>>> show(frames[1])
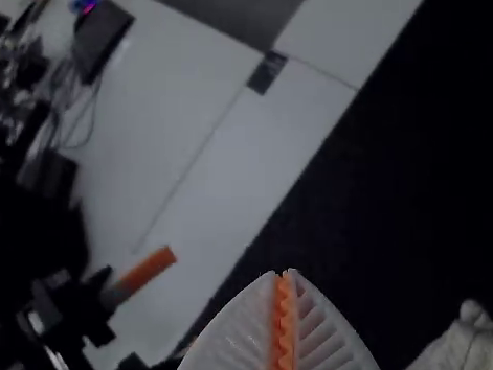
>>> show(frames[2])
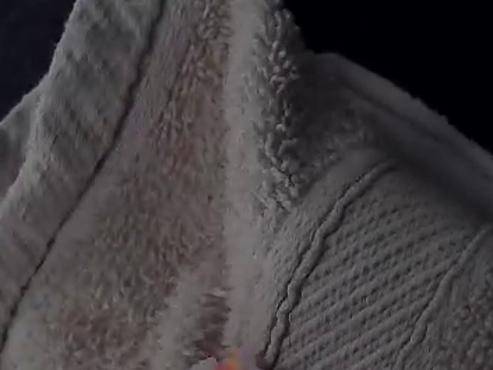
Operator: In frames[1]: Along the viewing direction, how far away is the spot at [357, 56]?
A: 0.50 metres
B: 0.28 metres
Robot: A
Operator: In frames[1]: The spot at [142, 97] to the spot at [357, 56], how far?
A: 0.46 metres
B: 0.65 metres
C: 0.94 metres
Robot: A
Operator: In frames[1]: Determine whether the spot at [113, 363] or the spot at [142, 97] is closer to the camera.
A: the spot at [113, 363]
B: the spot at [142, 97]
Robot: A
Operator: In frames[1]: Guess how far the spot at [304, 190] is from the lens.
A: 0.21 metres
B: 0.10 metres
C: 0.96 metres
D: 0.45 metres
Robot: D
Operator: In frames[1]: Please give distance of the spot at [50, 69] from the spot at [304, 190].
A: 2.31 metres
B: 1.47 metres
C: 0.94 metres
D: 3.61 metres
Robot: B
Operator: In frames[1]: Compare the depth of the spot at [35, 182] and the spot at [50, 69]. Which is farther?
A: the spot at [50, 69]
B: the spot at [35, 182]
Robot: A
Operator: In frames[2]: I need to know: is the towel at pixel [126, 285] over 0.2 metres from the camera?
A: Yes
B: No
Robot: B
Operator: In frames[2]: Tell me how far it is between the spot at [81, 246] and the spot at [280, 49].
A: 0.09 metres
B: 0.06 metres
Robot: B
